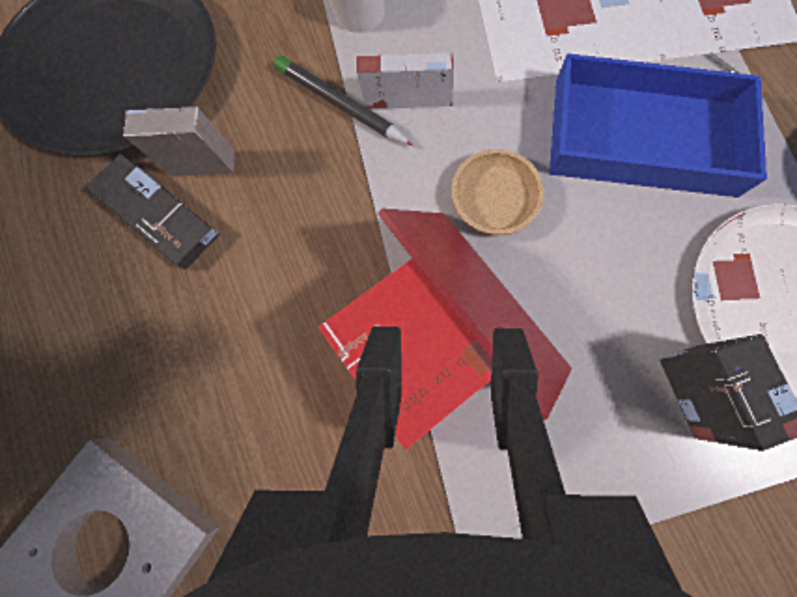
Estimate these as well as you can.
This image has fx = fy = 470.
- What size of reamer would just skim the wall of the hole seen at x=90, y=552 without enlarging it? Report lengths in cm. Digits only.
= 4.9
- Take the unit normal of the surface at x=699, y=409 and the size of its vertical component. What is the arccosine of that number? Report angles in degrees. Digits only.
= 90
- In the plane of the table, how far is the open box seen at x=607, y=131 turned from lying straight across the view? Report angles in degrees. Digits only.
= 9
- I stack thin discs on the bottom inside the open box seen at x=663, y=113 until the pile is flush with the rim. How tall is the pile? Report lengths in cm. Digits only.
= 3.2
